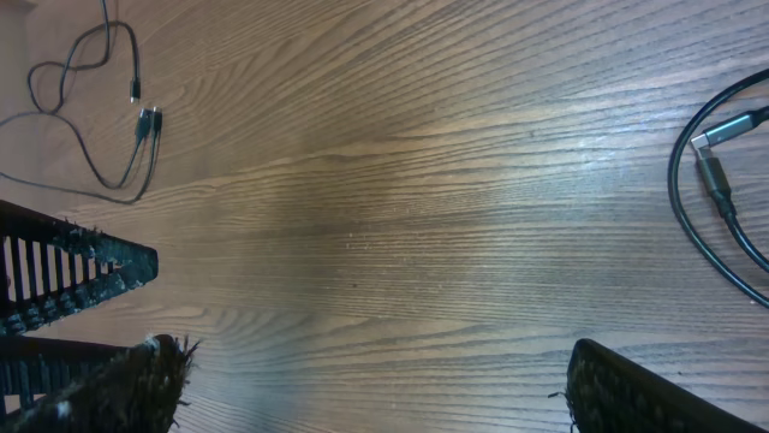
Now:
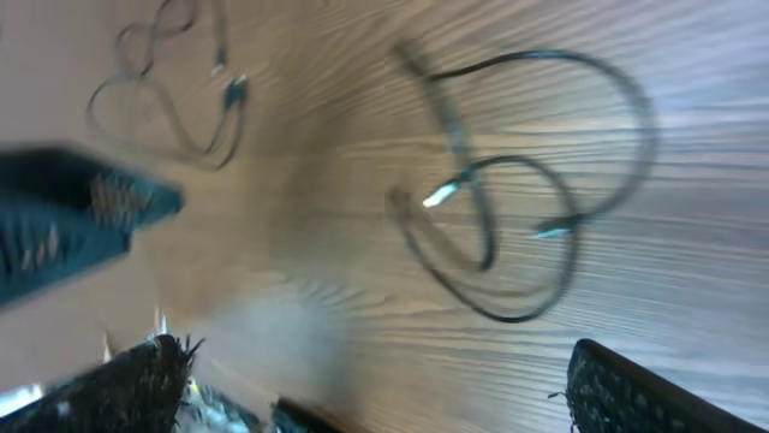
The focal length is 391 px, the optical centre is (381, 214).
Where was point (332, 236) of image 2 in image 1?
[247, 259]
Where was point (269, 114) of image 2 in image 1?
[184, 142]
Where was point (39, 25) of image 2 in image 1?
out of view
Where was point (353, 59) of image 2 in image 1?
[263, 82]
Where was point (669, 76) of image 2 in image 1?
[530, 76]
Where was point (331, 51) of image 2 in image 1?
[241, 75]
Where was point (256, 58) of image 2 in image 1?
[170, 87]
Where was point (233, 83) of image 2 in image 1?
[148, 114]
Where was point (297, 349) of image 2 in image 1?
[215, 390]
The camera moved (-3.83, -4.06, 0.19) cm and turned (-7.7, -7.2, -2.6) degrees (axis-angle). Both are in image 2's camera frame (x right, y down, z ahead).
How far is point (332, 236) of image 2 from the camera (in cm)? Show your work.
Same point in image 1: (247, 259)
Lens distortion: small
Without the rotation = (247, 259) rotated by (7.7, 7.2, 2.6) degrees = (300, 201)
Parallax in y = 201 − 236 = -35 px
Pixels from centre = 201 − 214 = -13 px
Depth = (focal length × move down − pixels from centre × move ahead) ÷ parallax = (391 × (-4.06) − (-13) × 0.19) ÷ (-35) = (-1587.46 − (-2.47)) ÷ (-35) = -1584.99 ÷ (-35) = 45.3 cm
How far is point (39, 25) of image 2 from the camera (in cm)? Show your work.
Same point in image 1: out of view, so can't triangulate
Estimated depth ≈ 68.5 cm
